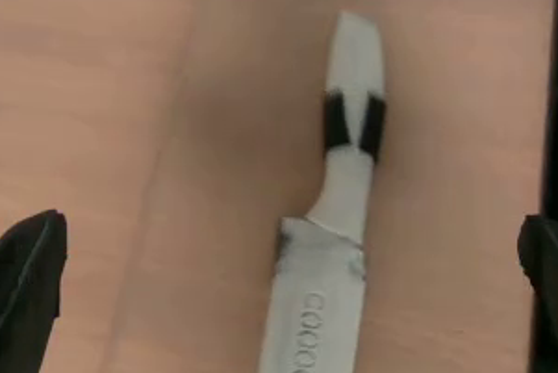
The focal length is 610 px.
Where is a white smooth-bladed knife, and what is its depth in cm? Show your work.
Pixel: (316, 308)
Endpoints: (272, 285), (362, 297)
Span in pixels = sqrt((362 - 272)^2 + (297 - 285)^2) = 91 px
True span: about 4.5 cm
Distance = focal length * true span / span in pixels = 610 * 4.5 / 91 = 30.2 cm
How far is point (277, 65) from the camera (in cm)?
35.3
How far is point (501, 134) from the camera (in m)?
0.33
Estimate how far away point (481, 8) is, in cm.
35.6
